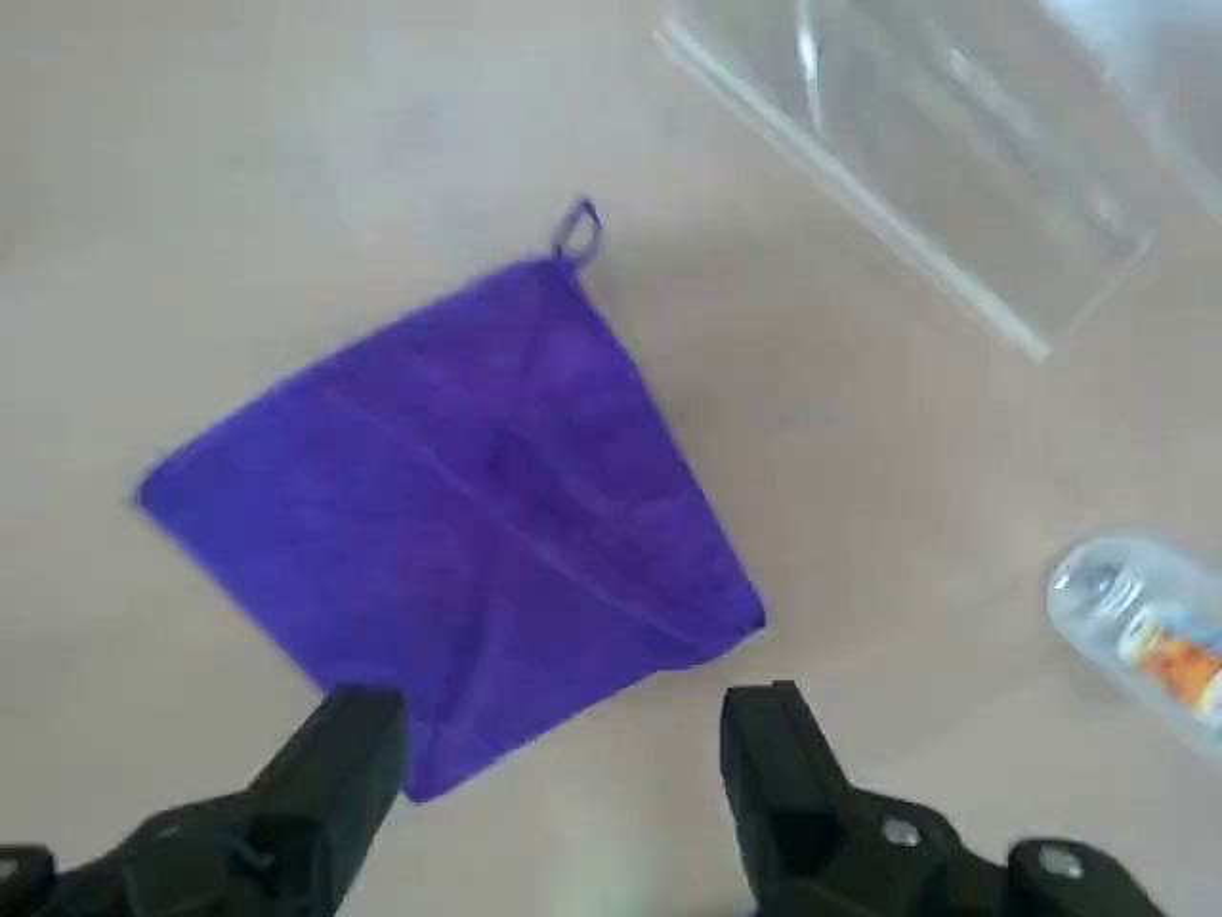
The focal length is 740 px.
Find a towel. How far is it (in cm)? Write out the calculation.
Position in the image: (461, 516)
Endpoints: (283, 649), (663, 421)
Size in the image = sqrt((663 - 283)**2 + (649 - 421)**2) = 443 px
Real size ~ 27.5 cm
Depth = focal length * real size / size in the image = 740 * 27.5 / 443 = 45.9 cm
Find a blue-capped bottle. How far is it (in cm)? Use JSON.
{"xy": [1135, 642], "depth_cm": 43.8}
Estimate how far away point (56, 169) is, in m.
0.355
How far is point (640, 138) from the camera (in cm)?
38.2
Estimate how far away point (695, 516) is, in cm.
46.0
